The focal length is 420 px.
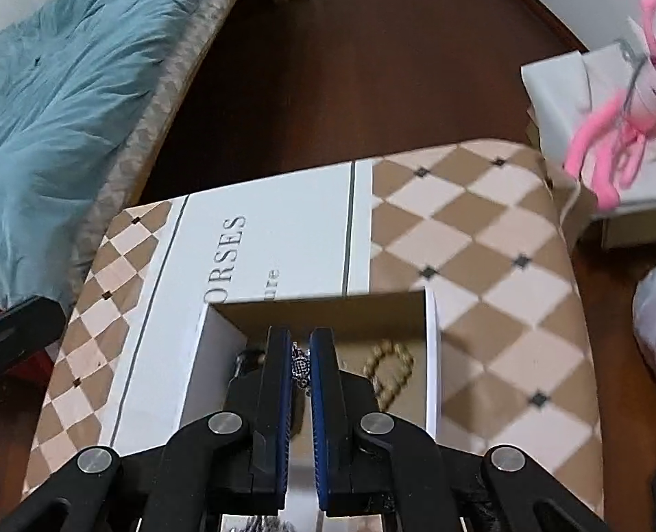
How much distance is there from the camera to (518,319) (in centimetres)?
31.5

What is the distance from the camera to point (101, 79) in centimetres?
66.5

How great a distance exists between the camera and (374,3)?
5.429 ft

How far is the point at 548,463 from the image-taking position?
0.248 metres

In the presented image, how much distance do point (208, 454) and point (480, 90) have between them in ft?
4.224

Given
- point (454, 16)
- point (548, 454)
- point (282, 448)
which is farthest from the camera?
point (454, 16)

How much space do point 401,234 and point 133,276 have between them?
32.5 cm

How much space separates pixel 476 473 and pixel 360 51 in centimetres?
160.8

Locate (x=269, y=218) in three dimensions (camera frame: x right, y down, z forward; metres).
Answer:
(-0.064, -0.052, 0.463)

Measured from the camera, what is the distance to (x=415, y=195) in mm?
414

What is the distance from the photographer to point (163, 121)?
0.789m

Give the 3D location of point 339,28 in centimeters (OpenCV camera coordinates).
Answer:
(6.3, -101.0, 160.4)

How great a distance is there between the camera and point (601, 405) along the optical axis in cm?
60.3

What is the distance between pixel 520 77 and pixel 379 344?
3.746 feet

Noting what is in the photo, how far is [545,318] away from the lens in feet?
1.005

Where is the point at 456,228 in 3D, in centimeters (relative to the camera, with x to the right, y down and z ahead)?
(12.0, -3.4, 38.0)

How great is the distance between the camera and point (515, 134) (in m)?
1.006

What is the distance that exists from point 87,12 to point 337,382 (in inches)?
77.39

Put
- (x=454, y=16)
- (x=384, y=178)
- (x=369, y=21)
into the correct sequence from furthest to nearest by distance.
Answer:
(x=369, y=21)
(x=454, y=16)
(x=384, y=178)

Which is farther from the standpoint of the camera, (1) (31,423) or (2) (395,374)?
(1) (31,423)

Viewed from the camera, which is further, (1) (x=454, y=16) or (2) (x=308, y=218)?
(1) (x=454, y=16)

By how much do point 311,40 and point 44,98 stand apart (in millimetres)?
1191

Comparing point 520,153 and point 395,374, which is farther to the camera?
point 520,153
